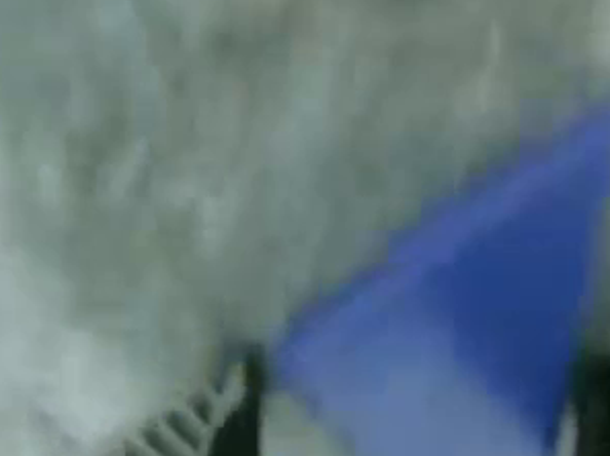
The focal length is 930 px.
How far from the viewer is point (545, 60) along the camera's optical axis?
0.09 meters

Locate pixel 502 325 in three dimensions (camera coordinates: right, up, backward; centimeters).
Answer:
(2.2, -1.1, -10.4)

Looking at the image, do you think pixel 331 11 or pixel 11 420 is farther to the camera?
pixel 11 420

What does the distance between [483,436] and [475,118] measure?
0.130ft

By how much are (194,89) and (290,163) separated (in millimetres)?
13

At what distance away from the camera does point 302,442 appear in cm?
11.5

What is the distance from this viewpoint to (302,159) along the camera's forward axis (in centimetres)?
9.9

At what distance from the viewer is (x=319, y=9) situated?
91 millimetres

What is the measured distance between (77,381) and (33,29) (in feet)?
0.14

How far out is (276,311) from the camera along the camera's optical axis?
0.351 ft

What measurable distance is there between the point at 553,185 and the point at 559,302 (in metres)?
0.01

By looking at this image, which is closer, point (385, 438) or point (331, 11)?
point (331, 11)

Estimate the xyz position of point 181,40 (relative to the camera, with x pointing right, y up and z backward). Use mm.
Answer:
(-12, 19, -93)

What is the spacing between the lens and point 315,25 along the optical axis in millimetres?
92

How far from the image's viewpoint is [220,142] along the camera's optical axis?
9.8 centimetres

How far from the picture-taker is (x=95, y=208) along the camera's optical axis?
101mm

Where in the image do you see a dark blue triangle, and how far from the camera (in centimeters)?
[459, 333], 10.5 centimeters
